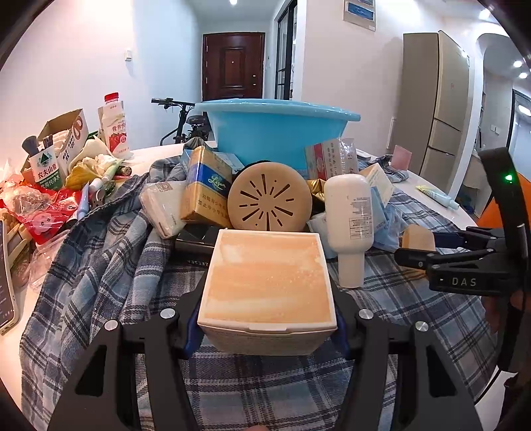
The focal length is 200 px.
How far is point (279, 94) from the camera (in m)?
2.440
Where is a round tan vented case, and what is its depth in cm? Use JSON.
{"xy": [269, 199], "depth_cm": 18.7}
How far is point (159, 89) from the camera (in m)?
1.416
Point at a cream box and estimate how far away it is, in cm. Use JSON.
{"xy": [267, 282], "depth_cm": 8.7}
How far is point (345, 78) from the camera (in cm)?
124.4
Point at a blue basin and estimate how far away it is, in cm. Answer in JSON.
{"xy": [279, 133], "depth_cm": 25.6}
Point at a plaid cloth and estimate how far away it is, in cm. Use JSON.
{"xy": [100, 265], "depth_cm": 12.8}
